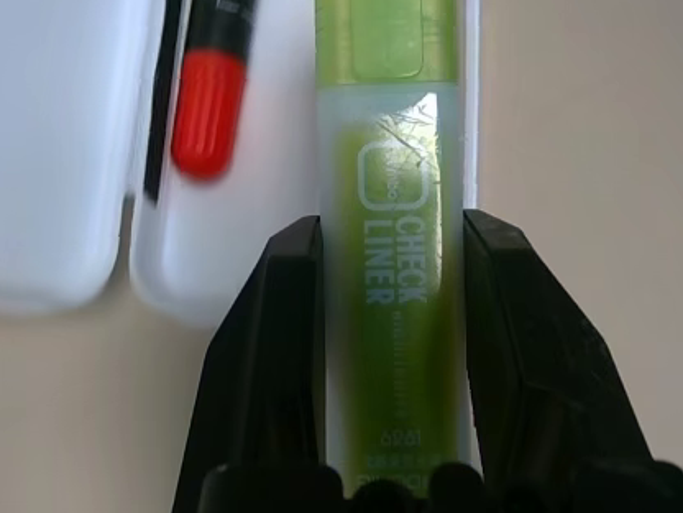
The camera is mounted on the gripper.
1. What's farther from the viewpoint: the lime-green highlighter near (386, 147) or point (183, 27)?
point (183, 27)
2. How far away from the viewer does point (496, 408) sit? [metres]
0.090 metres
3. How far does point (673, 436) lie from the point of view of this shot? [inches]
6.1 inches
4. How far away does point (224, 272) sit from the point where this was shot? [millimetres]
171 millimetres
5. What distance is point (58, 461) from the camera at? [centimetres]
17.0 centimetres
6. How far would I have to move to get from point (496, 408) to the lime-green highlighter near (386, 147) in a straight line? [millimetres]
44 millimetres
